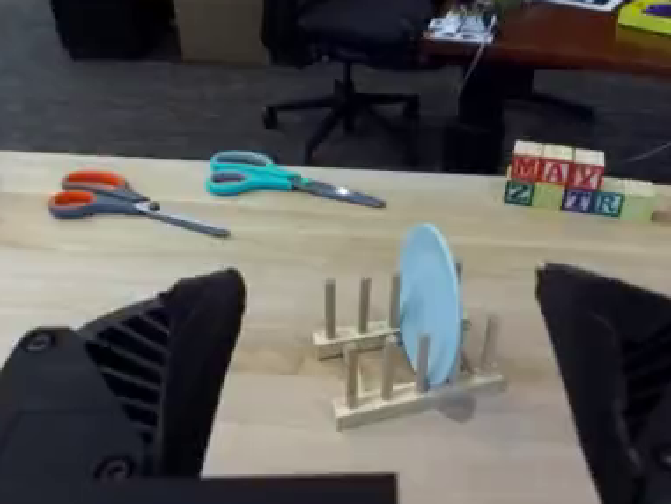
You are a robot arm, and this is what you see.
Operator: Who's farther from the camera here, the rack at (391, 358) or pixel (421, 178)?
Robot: pixel (421, 178)
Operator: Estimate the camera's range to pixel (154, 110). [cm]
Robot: 297.6
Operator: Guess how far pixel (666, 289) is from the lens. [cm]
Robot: 56.0
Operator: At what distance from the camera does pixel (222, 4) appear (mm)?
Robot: 3175
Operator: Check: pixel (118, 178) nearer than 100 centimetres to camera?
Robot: yes
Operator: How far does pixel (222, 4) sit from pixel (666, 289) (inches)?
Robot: 118.9
